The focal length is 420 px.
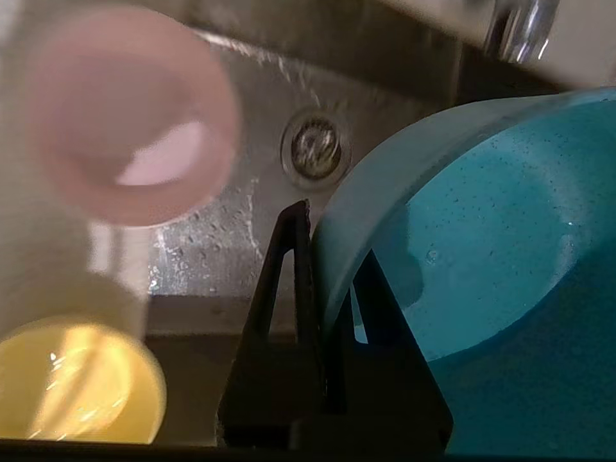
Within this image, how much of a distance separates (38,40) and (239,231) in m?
0.345

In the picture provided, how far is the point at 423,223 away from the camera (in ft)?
0.512

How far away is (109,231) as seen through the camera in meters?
0.282

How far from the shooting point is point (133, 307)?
29.4 centimetres

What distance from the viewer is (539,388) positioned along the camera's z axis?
163mm

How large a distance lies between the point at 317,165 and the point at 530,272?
456mm

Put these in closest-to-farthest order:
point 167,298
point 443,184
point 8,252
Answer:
point 443,184 < point 8,252 < point 167,298

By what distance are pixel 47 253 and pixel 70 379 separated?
0.093m

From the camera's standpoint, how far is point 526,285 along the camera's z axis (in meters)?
0.174

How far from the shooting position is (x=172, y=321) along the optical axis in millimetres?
516

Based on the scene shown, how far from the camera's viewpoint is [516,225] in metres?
0.163

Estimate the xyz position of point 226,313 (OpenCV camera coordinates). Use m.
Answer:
(-0.113, 0.114, 0.566)

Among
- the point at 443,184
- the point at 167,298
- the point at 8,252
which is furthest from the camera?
the point at 167,298

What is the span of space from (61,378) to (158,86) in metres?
0.216

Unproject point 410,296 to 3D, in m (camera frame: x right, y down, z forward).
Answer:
(0.040, 0.026, 0.167)

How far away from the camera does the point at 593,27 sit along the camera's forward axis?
557mm

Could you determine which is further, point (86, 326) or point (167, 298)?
point (167, 298)

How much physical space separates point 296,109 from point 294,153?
0.194 ft

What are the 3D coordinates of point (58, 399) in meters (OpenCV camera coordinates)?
(-0.175, 0.119, 0.277)

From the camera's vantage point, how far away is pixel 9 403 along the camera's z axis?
0.260 metres

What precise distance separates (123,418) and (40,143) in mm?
192

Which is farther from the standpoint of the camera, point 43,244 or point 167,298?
point 167,298

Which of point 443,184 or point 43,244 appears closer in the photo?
point 443,184
